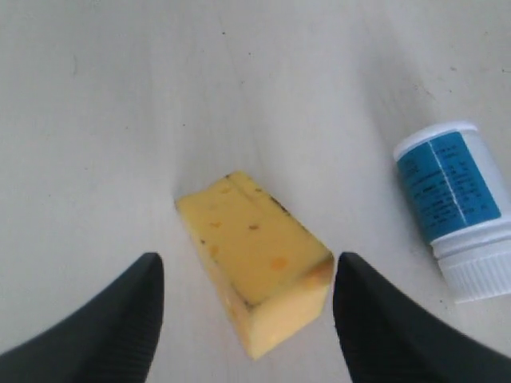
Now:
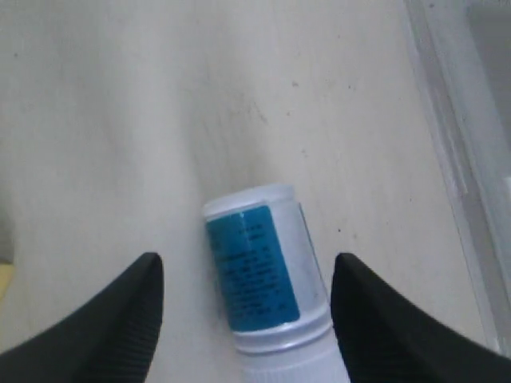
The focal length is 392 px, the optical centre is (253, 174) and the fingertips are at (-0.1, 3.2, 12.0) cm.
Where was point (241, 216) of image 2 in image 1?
[435, 141]
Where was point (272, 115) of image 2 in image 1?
[437, 91]
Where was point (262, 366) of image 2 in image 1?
[467, 258]
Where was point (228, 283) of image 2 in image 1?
[428, 198]
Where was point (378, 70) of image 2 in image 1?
out of view
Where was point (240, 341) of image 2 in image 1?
[444, 244]
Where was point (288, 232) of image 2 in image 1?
[479, 153]
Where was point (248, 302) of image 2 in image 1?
[451, 207]
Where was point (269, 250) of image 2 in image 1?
[466, 165]
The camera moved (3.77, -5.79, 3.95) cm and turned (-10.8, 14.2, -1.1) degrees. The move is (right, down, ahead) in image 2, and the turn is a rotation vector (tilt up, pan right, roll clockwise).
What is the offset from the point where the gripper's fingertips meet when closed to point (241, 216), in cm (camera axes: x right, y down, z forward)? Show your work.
Match in image 1: (435, 141)
Lens distortion: small
Corrected for the turn = (435, 141) rotated by (10.8, -14.2, 1.1) degrees = (332, 72)
Shift in y = 72 − 216 = -144 px
Pixels from centre = 72 − 174 = -102 px
Depth = (focal length × move down − pixels from centre × move ahead) / shift = (392 × (-5.79) − (-102) × 3.95) / (-144) = (-2269.68 − (-402.9)) / (-144) = -1866.78 / (-144) = 13.0 cm
Right of the camera = (x − centre x) × depth / focal length = (241 − 253) × 13.0 / 392 = -0.4 cm
Down from the camera = (y − centre y) × depth / focal length = (216 − 174) × 13.0 / 392 = 1.4 cm
From the fingertips = (right, down, depth) − fingertips = (-0.4, 1.4, 13.0) − (-0.1, 3.2, 12.0) = (-0.3, -1.8, 1.0) cm
Would closing now pinch that exact spot? no
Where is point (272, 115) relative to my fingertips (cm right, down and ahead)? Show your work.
Match in image 1: (437, 91)
Lens distortion: small
Corrected for the turn = (437, 91) rotated by (10.8, -14.2, 1.1) degrees = (338, 22)
Shift in y = 22 − 115 = -93 px
Pixels from centre = 22 − 174 = -152 px
Depth = (focal length × move down − pixels from centre × move ahead) / shift = (392 × (-5.79) − (-152) × 3.95) / (-93) = (-2269.68 − (-600.4)) / (-93) = -1669.28 / (-93) = 17.9 cm
Right of the camera = (x − centre x) × depth / focal length = (272 − 253) × 17.9 / 392 = 0.9 cm
Down from the camera = (y − centre y) × depth / focal length = (115 − 174) × 17.9 / 392 = -2.7 cm
From the fingertips = (right, down, depth) − fingertips = (0.9, -2.7, 17.9) − (-0.1, 3.2, 12.0) = (1.0, -5.9, 5.9) cm
Would closing now pinch that exact spot? no
